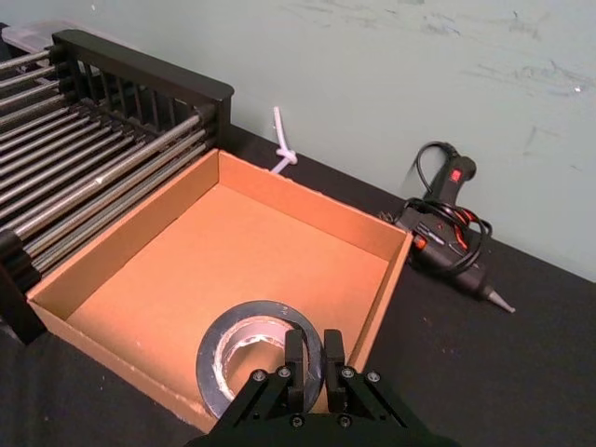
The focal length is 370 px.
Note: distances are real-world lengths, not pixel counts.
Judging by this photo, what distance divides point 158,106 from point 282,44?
0.466 feet

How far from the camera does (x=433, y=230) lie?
1.068 ft

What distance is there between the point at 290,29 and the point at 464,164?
216mm

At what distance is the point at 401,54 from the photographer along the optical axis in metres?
0.330

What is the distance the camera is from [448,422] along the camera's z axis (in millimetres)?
245

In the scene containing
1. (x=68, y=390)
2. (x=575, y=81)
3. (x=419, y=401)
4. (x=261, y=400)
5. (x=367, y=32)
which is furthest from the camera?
(x=367, y=32)

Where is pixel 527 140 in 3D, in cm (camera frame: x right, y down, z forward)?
(20.4, -8.0, 32.6)

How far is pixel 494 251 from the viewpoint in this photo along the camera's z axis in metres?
0.374

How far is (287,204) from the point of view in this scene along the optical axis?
0.355m

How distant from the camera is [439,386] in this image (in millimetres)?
263

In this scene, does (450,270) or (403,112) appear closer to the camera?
(450,270)

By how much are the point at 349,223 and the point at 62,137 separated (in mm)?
314

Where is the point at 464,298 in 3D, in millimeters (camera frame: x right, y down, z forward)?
(146, 62, 324)

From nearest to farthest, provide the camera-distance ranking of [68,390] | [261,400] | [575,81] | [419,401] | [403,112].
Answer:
[261,400] < [68,390] < [419,401] < [575,81] < [403,112]

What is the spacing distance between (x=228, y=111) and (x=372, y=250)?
0.613 ft

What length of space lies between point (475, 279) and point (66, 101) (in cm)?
46.1

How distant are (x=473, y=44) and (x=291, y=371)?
29.8cm

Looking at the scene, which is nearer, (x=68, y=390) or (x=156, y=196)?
(x=68, y=390)

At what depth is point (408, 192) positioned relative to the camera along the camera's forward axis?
413 millimetres

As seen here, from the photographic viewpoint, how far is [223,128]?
0.351m

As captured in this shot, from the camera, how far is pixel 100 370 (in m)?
0.237

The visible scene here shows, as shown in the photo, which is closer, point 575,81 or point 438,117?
point 575,81

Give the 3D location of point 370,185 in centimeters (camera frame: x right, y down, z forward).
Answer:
(8.0, -4.9, 42.1)
